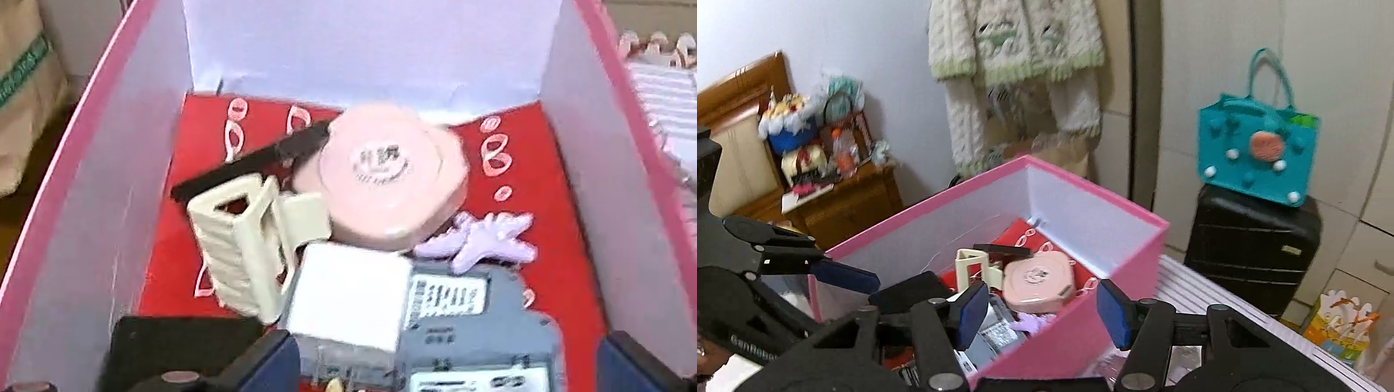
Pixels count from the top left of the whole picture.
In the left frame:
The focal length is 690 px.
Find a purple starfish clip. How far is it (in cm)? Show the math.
Location: (476, 237)
Opposite edges: (416, 246), (521, 237)
Apparent span = sqrt((521 - 416)**2 + (246 - 237)**2) = 105 px
Actual span ~ 4.6 cm
Depth = focal length * actual span / apparent span = 690 * 4.6 / 105 = 30.2 cm
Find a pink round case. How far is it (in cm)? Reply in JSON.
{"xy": [391, 178], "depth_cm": 30.5}
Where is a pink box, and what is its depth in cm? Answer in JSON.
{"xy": [653, 224], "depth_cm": 23.0}
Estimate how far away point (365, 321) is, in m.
0.247
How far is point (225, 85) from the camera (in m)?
0.368
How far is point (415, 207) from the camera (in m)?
0.296
